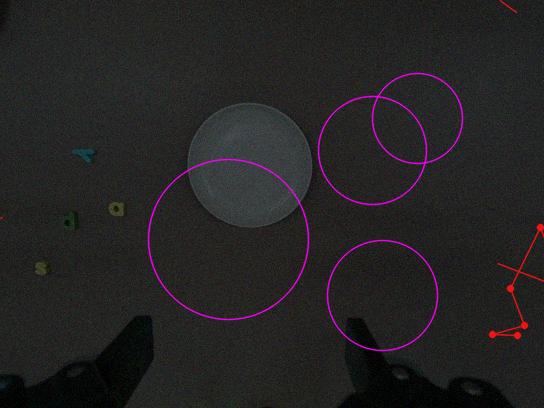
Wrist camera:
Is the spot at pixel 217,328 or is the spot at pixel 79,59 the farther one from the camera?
The spot at pixel 217,328
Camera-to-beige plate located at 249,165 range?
54.4 centimetres
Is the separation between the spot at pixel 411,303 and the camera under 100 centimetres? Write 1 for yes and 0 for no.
1
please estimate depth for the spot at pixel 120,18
50.2 centimetres
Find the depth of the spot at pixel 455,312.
60.1 centimetres
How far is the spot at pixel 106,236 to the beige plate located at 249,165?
28.4 centimetres
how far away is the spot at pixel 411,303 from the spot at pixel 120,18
68.2 centimetres
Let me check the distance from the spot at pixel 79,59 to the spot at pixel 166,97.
14.6 centimetres
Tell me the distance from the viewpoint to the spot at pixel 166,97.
52.6 centimetres
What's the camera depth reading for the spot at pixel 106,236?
57.8 centimetres
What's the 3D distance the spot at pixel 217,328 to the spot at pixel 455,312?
44.1 centimetres
